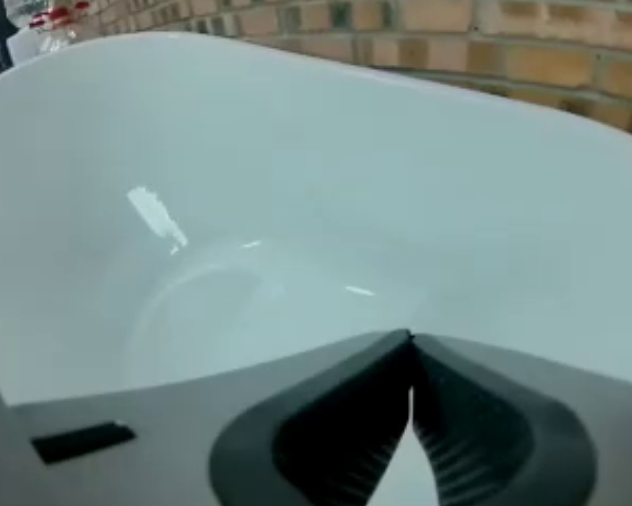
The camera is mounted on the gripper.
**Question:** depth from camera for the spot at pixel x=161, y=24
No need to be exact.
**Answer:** The depth is 0.76 metres.

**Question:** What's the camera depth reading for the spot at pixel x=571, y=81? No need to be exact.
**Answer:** Around 0.27 metres.

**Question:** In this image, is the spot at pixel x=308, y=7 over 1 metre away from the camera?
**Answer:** No

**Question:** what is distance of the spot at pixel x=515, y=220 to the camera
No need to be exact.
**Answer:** The depth is 0.38 metres.

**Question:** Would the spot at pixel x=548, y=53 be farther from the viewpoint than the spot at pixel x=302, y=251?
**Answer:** No

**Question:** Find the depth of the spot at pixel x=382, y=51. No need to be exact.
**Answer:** 0.42 metres, roughly.

